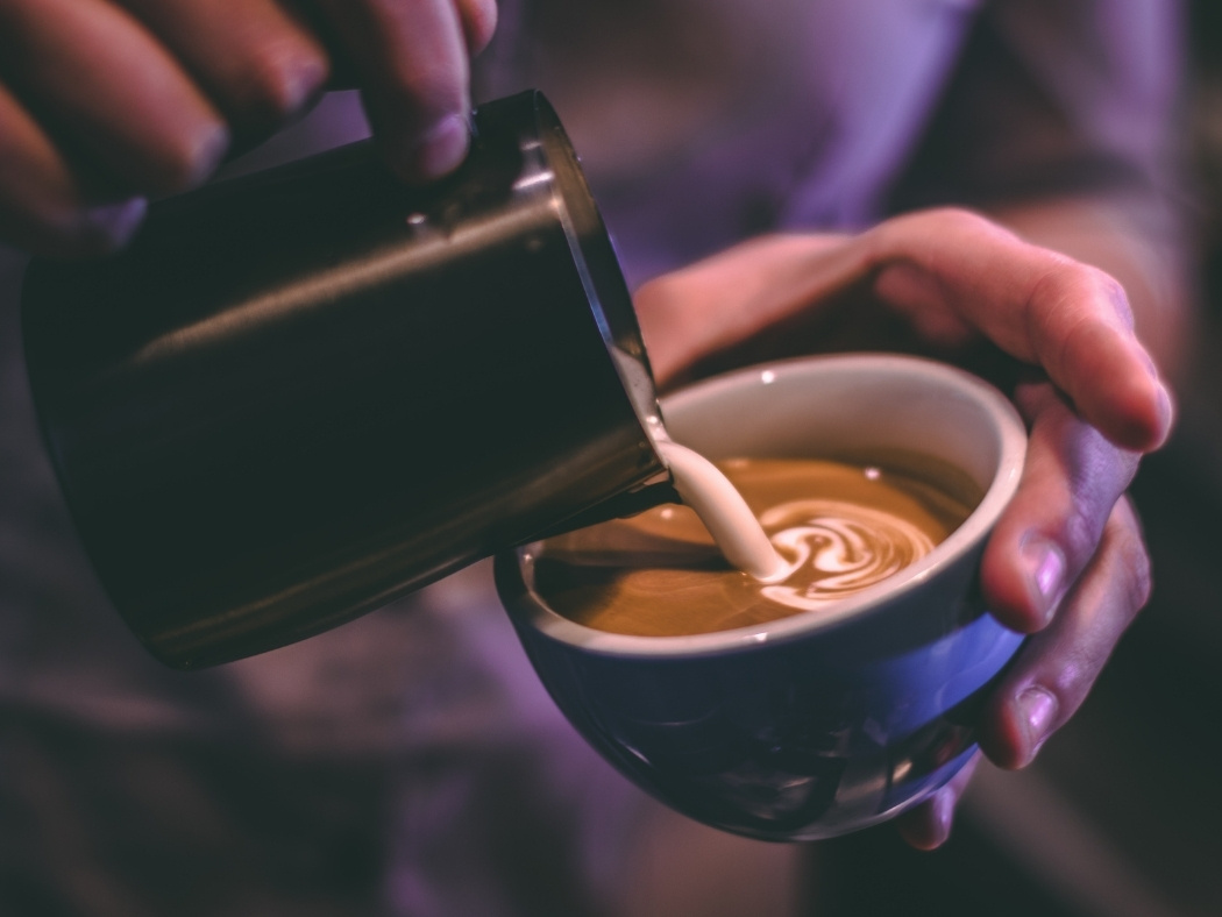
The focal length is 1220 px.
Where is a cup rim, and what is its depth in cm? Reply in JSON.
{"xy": [845, 606], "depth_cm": 20.0}
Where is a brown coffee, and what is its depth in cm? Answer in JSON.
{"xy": [800, 525], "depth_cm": 27.5}
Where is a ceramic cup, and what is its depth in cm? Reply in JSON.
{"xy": [804, 670], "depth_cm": 20.2}
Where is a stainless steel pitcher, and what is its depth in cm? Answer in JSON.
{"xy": [340, 386], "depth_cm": 19.8}
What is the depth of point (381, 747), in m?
0.337
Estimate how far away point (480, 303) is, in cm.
19.9
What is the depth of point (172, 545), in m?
0.199
